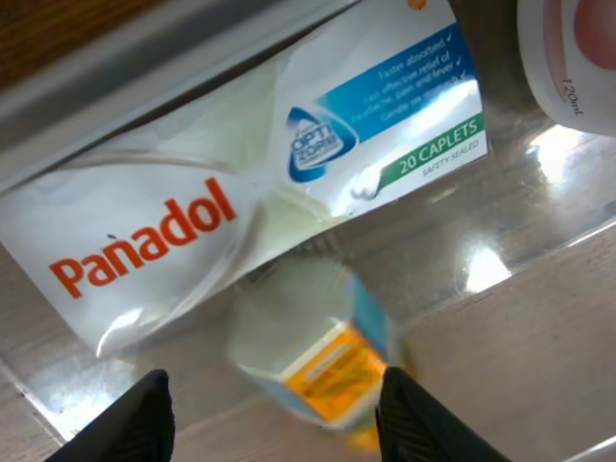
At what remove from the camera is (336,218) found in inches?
4.54

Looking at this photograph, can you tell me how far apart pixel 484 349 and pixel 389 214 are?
0.078m

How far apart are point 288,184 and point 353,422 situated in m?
0.073

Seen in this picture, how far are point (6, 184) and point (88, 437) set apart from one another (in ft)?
0.223

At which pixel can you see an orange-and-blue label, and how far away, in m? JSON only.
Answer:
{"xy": [316, 362], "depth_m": 0.121}

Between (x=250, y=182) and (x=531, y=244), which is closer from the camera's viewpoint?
(x=250, y=182)

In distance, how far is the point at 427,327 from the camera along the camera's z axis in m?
0.180

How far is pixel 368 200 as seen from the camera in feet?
0.380

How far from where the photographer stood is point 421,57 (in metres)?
0.105

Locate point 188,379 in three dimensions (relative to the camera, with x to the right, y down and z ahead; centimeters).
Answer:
(-4.6, 5.7, 16.7)

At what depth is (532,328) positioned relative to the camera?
191 mm

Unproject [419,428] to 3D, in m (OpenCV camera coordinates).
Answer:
(0.017, 0.031, 0.070)

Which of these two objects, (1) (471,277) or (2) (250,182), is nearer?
(2) (250,182)

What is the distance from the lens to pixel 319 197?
0.112 m

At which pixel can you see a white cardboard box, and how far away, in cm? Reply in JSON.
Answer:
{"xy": [156, 233], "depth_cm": 10.6}

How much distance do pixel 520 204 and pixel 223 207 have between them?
11.5cm

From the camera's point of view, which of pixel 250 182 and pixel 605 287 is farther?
pixel 605 287

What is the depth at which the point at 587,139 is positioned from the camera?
0.164 metres

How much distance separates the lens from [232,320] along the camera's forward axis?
162mm
